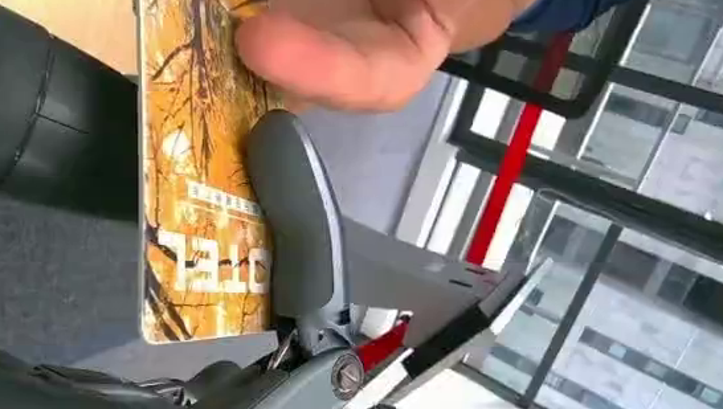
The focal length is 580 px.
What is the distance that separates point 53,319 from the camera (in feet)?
5.160

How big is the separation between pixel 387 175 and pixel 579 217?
1.170m

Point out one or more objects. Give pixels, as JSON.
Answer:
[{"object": "card", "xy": [197, 125]}]

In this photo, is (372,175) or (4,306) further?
(372,175)

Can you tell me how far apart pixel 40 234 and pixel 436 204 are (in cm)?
267.3

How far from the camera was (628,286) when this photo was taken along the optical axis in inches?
132.57

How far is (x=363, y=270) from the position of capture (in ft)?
4.250

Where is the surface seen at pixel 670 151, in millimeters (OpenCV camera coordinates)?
(1607, -274, 3178)

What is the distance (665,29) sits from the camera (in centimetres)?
298.5

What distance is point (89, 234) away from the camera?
155.0 centimetres

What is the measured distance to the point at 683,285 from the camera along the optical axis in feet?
10.608

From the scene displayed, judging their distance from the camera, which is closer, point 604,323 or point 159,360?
point 159,360

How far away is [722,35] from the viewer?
113.05 inches

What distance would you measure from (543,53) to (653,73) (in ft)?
7.356

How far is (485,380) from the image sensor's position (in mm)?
3775

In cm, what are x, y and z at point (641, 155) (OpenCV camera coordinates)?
(149.3, -26.0, 324.8)

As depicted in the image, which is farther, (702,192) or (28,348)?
(702,192)

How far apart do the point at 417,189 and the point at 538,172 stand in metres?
0.716
